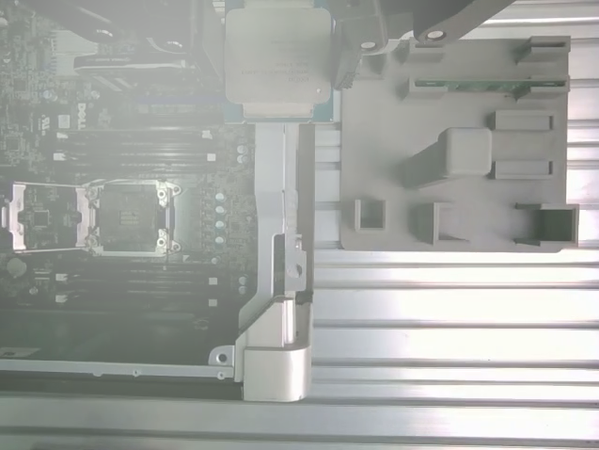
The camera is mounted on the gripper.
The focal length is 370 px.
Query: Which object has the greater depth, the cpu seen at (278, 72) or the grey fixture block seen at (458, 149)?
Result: The grey fixture block
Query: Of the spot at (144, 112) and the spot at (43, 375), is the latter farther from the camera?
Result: No
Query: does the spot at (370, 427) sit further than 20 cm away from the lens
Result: Yes
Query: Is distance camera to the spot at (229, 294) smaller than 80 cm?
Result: Yes
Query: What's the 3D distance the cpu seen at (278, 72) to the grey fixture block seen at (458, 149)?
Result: 13.1 cm
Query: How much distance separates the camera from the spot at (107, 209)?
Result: 36.4 cm
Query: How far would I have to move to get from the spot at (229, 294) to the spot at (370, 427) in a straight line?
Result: 19.8 cm
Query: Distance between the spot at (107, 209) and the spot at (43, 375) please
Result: 18.3 cm
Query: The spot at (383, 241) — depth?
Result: 36.9 cm
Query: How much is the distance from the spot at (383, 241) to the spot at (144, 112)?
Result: 26.7 cm
